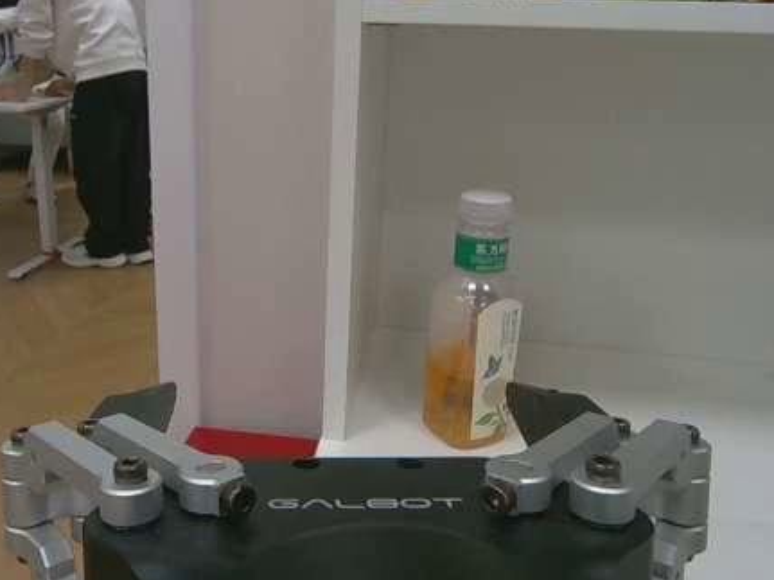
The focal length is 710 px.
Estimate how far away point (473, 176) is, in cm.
73.1
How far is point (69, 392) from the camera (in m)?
2.112
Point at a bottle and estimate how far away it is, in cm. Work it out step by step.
Position in the image: (473, 349)
Edges: (432, 315), (519, 323)
Size in pixels = sqrt((519 - 432)^2 + (323 - 315)^2) = 87 px
Physical size: about 6.7 cm
Depth = focal length * physical size / size in pixels = 710 * 6.7 / 87 = 54.7 cm
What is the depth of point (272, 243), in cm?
80.4
